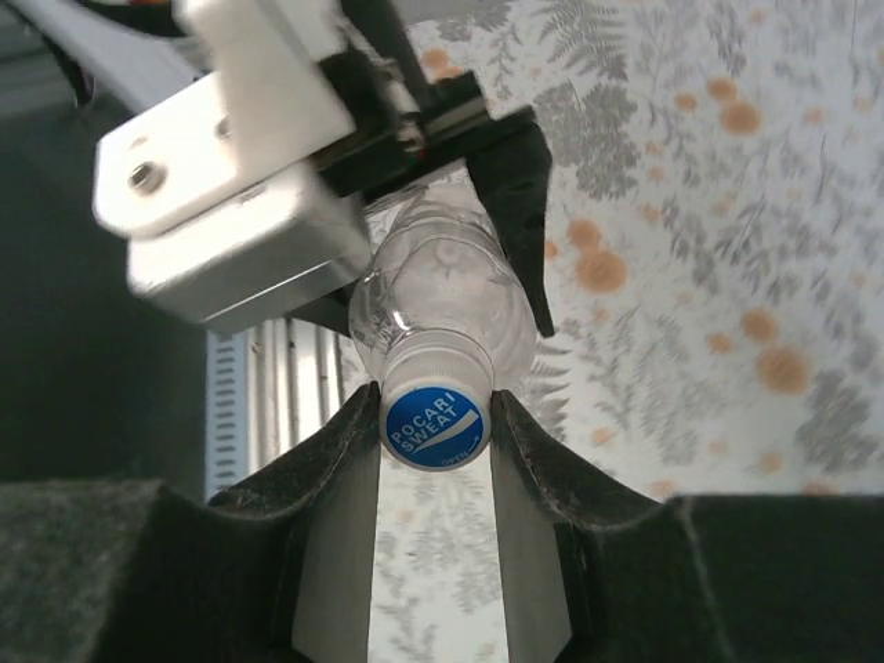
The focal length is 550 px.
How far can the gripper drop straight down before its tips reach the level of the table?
The tips are 0.330 metres up.

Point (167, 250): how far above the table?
Its height is 0.394 metres.

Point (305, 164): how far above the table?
It's 0.400 metres up.

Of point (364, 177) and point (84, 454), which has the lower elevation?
Point (84, 454) is lower.

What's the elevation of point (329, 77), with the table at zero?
Its height is 0.411 metres.

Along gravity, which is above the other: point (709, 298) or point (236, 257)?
Point (236, 257) is higher.

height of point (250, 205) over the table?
It's 0.398 metres up.

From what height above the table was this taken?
It's 0.476 metres up.

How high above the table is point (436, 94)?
Its height is 0.359 metres.

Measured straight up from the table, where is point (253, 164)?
Its height is 0.403 metres.

